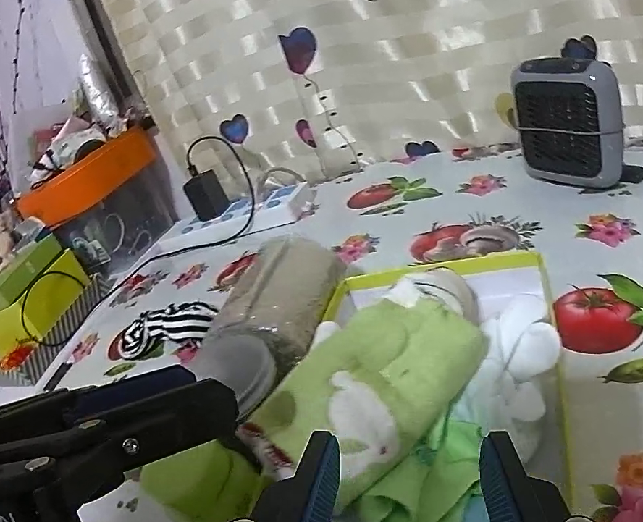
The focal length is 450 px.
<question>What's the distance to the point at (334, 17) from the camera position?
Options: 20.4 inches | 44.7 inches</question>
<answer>20.4 inches</answer>
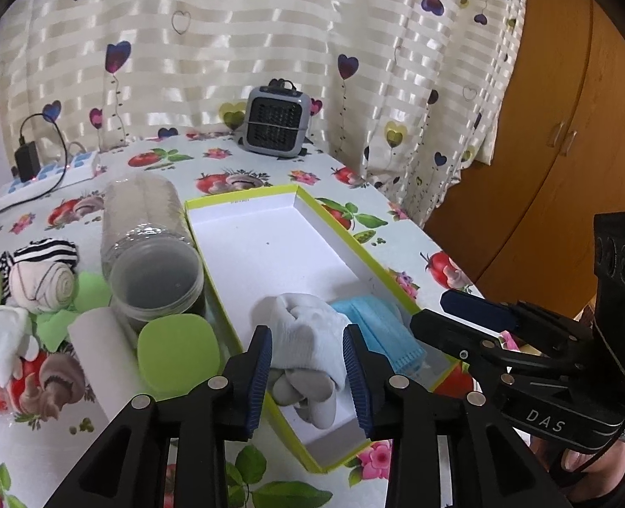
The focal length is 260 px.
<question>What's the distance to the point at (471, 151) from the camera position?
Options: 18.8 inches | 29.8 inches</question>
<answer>29.8 inches</answer>
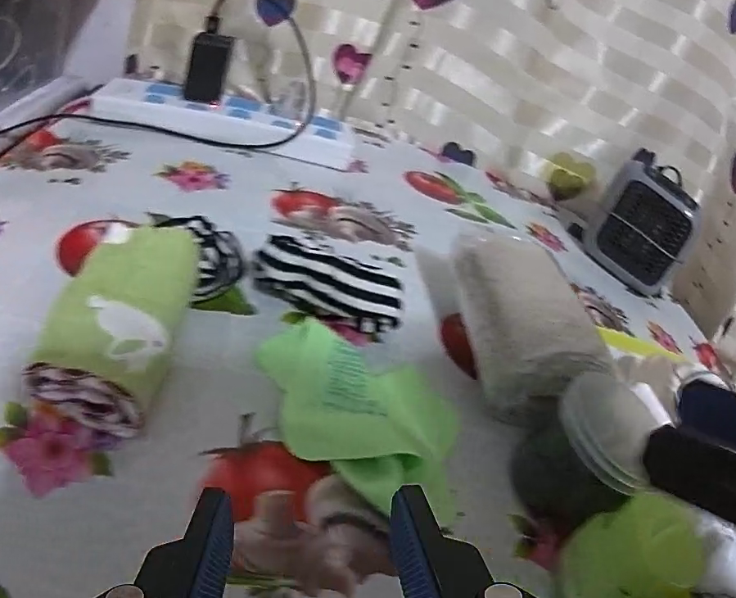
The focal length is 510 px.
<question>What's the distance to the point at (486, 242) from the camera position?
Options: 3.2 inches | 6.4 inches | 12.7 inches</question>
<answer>12.7 inches</answer>
